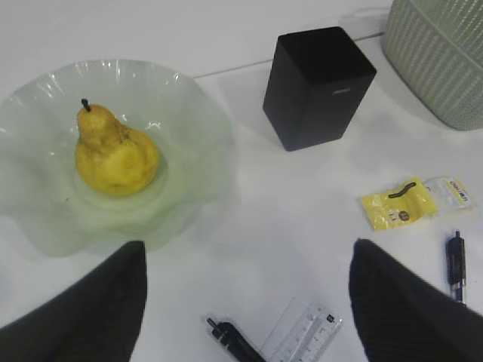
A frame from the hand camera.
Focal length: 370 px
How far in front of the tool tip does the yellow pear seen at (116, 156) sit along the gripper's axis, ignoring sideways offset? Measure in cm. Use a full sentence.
To be level with the yellow pear seen at (116, 156), the gripper must still advance 19.6 centimetres.
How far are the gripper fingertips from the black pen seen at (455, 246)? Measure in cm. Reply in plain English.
Distance from the fingertips to the black pen seen at (455, 246): 32.1 centimetres.
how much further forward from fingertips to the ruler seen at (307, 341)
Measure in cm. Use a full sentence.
The gripper's remaining advance to be level with the ruler seen at (307, 341) is 12.7 centimetres.
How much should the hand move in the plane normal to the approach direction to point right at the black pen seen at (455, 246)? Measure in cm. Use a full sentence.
The alignment correction needed for the black pen seen at (455, 246) in the tool frame is 20.3 centimetres right and 12.9 centimetres down.
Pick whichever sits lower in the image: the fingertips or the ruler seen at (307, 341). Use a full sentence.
The ruler seen at (307, 341) is lower in the image.
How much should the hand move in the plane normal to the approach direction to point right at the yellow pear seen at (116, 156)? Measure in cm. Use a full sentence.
In the gripper's own frame, pointing the fingers straight at the yellow pear seen at (116, 156) calls for a shift of 11.0 centimetres left and 3.1 centimetres down.
